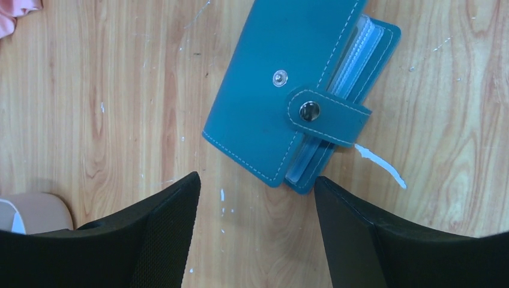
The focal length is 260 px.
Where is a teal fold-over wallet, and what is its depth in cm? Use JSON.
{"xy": [315, 49], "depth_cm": 12.1}
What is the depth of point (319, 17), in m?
0.120
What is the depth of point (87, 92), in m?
0.253
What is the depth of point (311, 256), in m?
0.160
